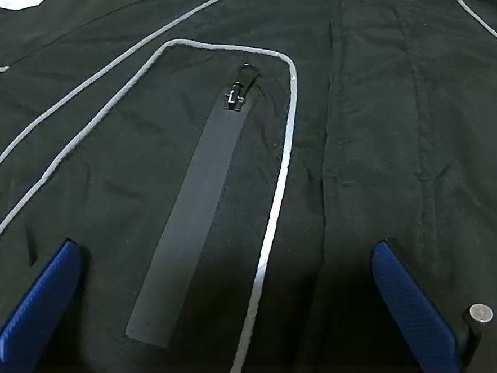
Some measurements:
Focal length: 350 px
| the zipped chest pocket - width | 1.4 centimetres. |
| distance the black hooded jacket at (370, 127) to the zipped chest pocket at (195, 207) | 7.3 centimetres. |
